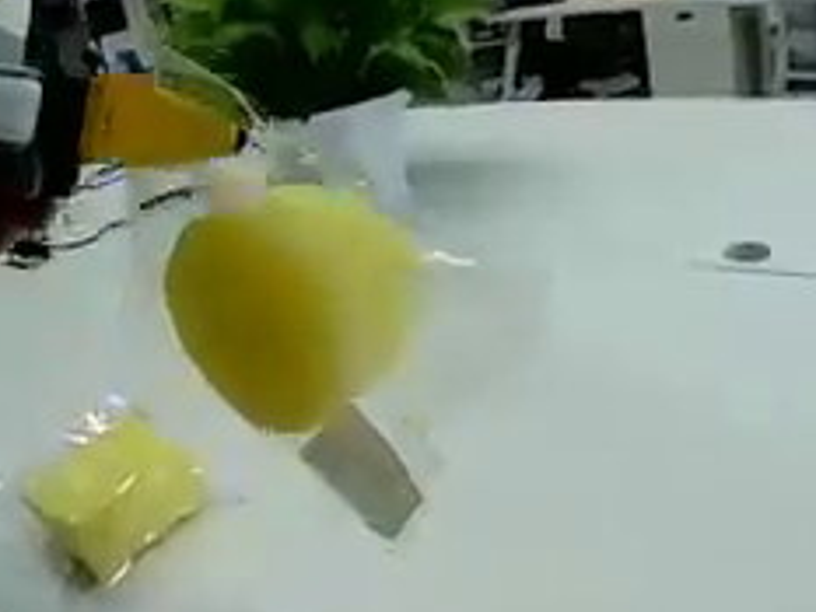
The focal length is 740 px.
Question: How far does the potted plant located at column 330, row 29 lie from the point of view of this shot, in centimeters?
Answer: Roughly 68.2 centimeters from the viewpoint.

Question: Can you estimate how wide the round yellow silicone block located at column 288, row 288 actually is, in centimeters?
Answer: I'd estimate 7.4 centimeters.

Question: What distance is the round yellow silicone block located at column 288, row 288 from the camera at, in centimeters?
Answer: 20.8 centimeters from the camera.

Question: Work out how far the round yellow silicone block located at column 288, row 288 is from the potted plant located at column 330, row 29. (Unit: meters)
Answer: Around 0.549 meters, point to point.

